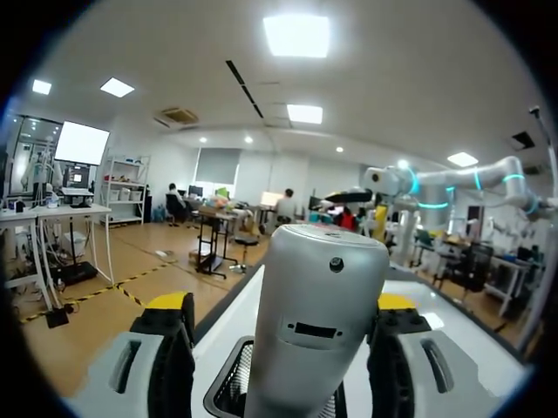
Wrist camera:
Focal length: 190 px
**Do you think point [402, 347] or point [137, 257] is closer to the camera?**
Point [402, 347]

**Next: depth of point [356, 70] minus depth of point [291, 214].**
-2.56 m

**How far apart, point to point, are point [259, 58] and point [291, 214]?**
3.16 m

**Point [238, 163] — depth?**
4.82 m

